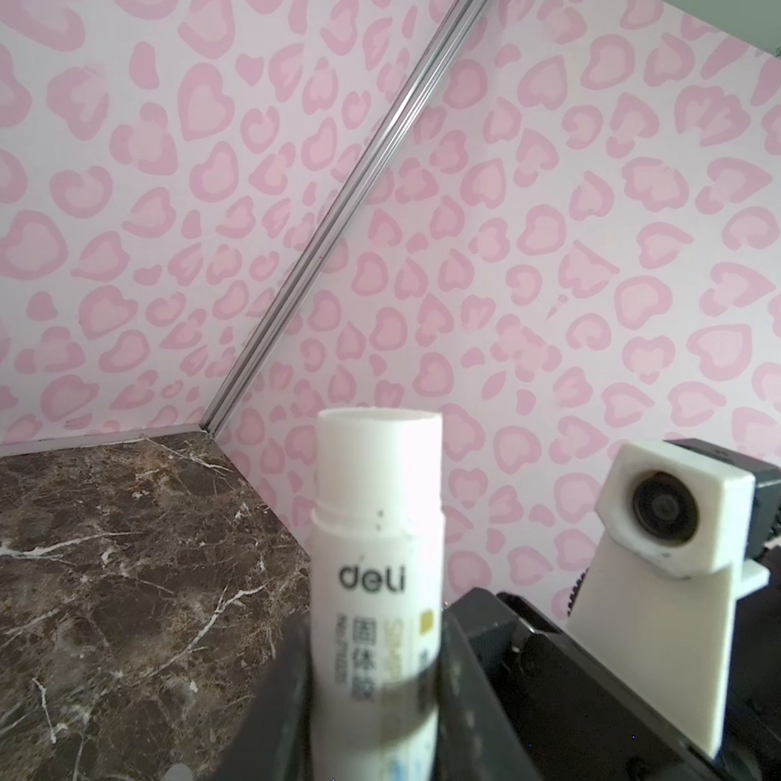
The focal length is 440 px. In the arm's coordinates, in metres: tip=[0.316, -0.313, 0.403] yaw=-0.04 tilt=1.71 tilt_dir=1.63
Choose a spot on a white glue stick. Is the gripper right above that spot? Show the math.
White glue stick: at (377, 538)
Where the gripper would land: below the picture
Offset right in the picture ≈ -0.018 m
Offset up in the picture ≈ -0.013 m (measured in the arm's xy plane; from this camera angle, the point appears above the landing spot)
Picture right, in the arm's axes = (cos(yaw), sin(yaw)) = (cos(-0.04), sin(-0.04)) = (0.999, -0.040)
Picture up, in the arm's axes = (-sin(yaw), cos(yaw)) = (0.040, 0.999)
Move = offset right × picture right + offset up × picture up = -0.018 × (0.999, -0.040) + (-0.013) × (0.040, 0.999) = (-0.019, -0.012) m
New position = tip + move = (0.316, -0.313) + (-0.019, -0.012) = (0.297, -0.325) m
Distance to move = √((-0.019)² + (-0.012)²) = 0.022 m
Lined up (within 0.02 m)? 0.022 ≥ 0.02, so no
